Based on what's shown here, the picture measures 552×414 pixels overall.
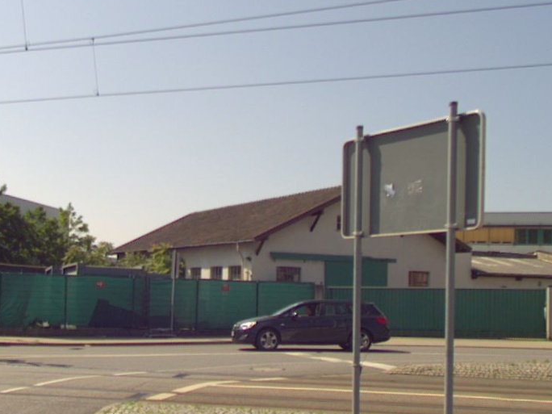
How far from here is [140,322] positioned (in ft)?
92.6

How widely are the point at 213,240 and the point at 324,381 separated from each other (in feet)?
99.6

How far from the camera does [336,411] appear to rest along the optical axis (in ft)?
38.3

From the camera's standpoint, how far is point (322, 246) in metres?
42.8

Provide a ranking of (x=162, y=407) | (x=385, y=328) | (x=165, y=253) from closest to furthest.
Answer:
(x=162, y=407) < (x=385, y=328) < (x=165, y=253)

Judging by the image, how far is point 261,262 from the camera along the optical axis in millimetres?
40799

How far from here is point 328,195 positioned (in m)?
46.1

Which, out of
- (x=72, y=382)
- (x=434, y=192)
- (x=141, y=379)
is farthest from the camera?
(x=141, y=379)

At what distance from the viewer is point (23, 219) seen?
70113 mm

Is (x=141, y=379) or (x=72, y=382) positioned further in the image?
(x=141, y=379)

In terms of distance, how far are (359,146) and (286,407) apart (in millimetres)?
5721

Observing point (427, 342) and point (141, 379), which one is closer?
point (141, 379)

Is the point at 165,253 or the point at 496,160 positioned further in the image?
the point at 165,253

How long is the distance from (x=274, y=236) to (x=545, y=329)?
536 inches

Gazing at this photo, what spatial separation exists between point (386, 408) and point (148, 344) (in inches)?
630

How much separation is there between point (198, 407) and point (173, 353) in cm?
1277

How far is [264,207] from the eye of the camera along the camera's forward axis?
169ft

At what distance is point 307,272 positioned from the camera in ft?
139

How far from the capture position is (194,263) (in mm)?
46341

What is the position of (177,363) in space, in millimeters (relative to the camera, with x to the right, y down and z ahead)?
(-2485, 3826, 19939)

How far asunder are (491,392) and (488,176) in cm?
971

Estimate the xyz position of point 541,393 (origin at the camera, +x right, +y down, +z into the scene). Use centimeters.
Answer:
(463, 324, 1511)

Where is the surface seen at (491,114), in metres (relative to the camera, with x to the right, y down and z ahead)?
(1.53, -0.64, 6.27)
